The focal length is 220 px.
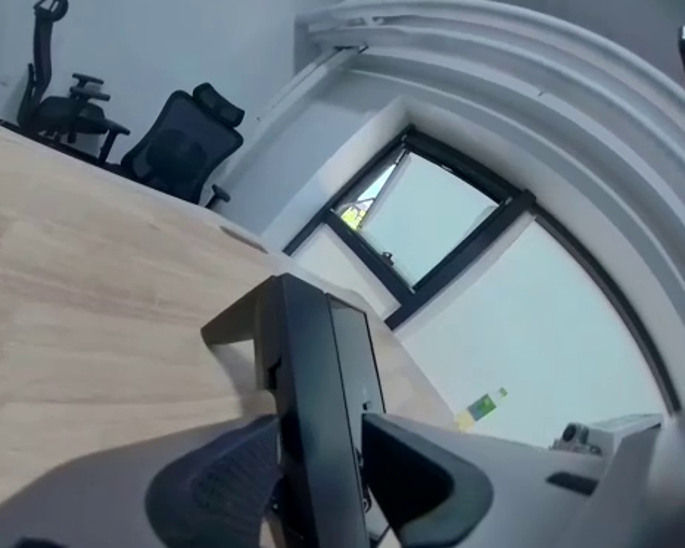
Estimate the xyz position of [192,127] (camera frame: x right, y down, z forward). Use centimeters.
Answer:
(-78.9, -83.9, 98.0)

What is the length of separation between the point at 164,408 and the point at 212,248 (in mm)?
238

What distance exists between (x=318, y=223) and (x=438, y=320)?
0.985 m

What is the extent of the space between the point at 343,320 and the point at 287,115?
1.945 metres

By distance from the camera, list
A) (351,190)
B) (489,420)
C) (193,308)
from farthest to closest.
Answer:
(351,190)
(489,420)
(193,308)

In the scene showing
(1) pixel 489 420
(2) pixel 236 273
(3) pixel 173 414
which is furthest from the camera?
(1) pixel 489 420

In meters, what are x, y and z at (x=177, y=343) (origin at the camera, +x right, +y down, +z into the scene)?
(-0.119, 0.048, 0.130)

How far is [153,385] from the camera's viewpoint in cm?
9.4

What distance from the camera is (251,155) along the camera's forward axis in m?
1.598

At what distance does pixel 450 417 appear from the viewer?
1.949ft

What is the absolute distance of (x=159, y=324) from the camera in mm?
130

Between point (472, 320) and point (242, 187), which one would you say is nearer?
point (472, 320)

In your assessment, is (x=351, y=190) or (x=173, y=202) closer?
(x=173, y=202)

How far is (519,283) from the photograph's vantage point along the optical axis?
98.2 centimetres

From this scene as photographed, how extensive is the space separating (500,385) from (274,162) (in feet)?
6.404

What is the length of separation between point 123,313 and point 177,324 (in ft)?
0.139

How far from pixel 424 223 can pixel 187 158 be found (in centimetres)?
144.6

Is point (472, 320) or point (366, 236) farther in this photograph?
point (366, 236)

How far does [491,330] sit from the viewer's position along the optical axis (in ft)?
3.230

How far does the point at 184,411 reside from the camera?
0.097m

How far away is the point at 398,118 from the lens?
1335mm

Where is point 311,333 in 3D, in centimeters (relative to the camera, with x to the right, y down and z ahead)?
(-1.6, 3.2, 11.5)

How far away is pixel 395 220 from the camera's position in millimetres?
1569
